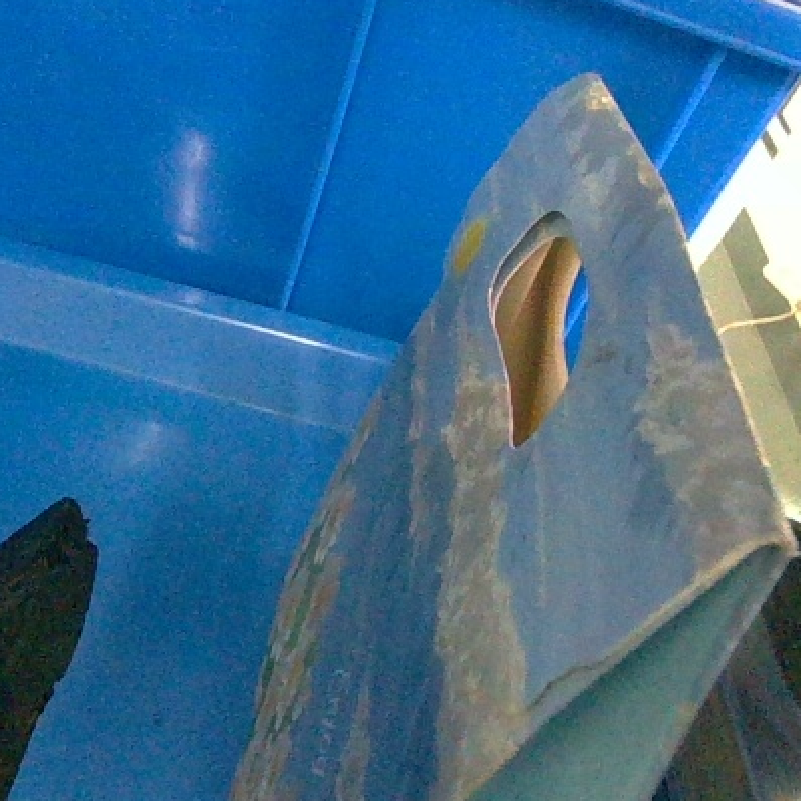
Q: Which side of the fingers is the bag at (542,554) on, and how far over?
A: 0.4in right
